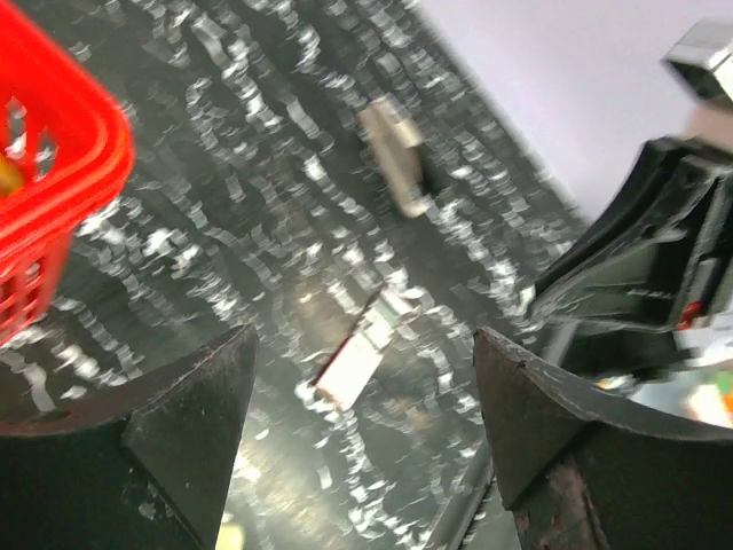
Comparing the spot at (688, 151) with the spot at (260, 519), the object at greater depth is the spot at (260, 519).
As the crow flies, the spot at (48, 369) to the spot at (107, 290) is 7.2 cm.
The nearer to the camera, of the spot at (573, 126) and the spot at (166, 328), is the spot at (166, 328).
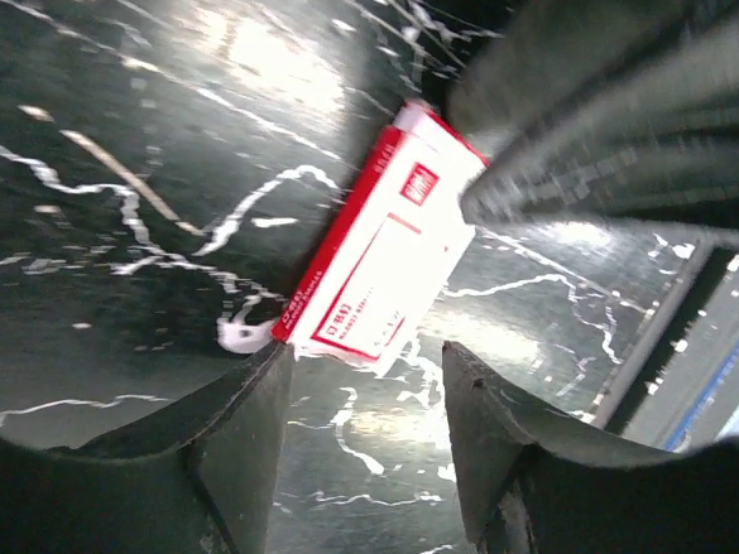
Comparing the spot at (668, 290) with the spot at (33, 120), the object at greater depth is the spot at (668, 290).
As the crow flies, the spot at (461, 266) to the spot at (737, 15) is 10.7 cm.
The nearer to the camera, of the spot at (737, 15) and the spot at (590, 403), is the spot at (737, 15).
